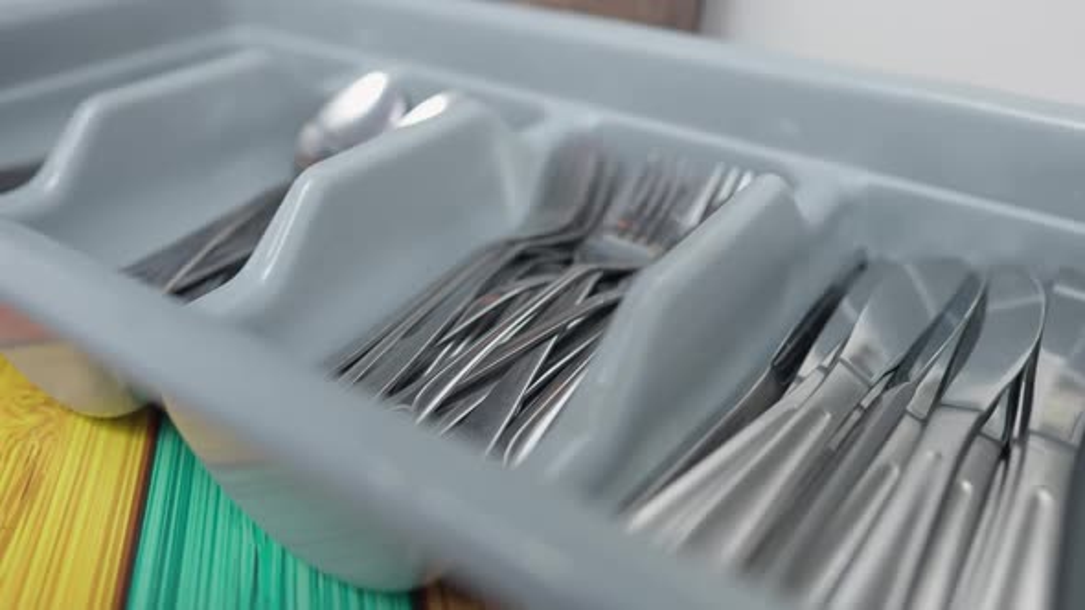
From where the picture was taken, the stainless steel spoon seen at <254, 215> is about 49.7 centimetres away.
